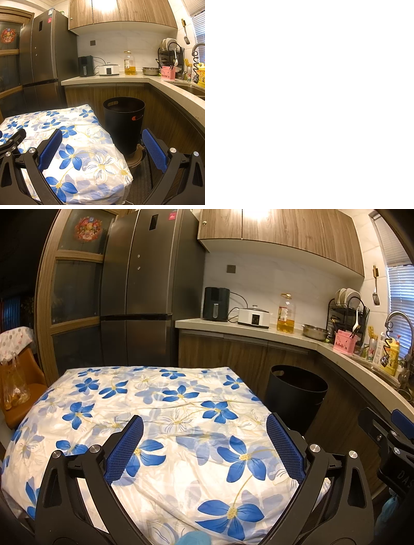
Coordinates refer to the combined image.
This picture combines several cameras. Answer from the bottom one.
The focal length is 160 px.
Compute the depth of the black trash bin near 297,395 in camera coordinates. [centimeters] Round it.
39 centimeters

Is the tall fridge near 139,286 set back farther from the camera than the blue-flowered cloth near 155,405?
Yes

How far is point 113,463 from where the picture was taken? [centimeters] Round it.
6 centimeters

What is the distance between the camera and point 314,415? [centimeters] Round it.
42 centimeters

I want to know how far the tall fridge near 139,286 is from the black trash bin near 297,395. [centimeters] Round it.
109 centimeters

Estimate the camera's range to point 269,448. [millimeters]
279 millimeters

